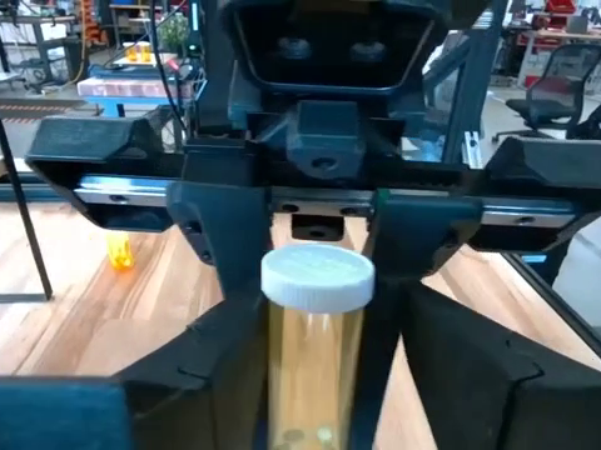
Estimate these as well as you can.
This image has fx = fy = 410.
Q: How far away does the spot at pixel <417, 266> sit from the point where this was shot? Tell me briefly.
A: Approximately 122 mm.
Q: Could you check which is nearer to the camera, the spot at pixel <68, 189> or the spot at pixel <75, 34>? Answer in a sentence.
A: The spot at pixel <68, 189> is in front.
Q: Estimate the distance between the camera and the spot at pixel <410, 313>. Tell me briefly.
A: 96 mm from the camera.
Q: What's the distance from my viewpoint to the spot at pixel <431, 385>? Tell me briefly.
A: Around 86 mm.
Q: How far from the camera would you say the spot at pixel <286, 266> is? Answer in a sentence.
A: That's 92 mm.
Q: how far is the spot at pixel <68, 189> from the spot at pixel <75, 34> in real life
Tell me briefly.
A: Roughly 5788 mm.
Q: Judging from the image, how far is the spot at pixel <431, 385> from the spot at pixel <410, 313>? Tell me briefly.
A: Close to 17 mm.
